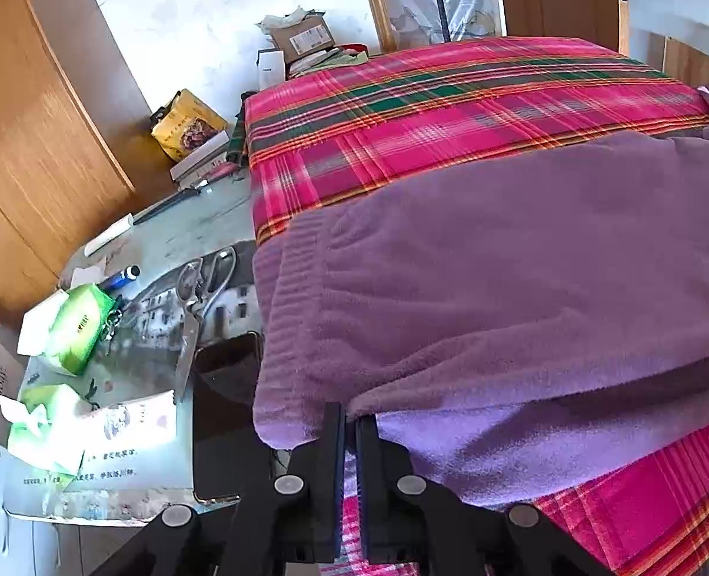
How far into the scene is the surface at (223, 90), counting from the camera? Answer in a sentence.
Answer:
It's 1.22 m away.
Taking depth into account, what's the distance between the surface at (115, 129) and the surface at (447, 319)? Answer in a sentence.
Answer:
My estimate is 1.10 m.
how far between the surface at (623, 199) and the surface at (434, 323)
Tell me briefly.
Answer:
Straight line: 0.15 m.
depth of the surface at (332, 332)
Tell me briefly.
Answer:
Close to 0.14 m.
